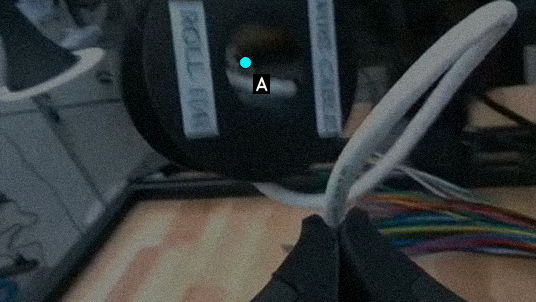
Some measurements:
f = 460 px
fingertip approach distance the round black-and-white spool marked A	0.04 m
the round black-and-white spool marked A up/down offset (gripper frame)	0.04 m up
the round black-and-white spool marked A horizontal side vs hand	Left
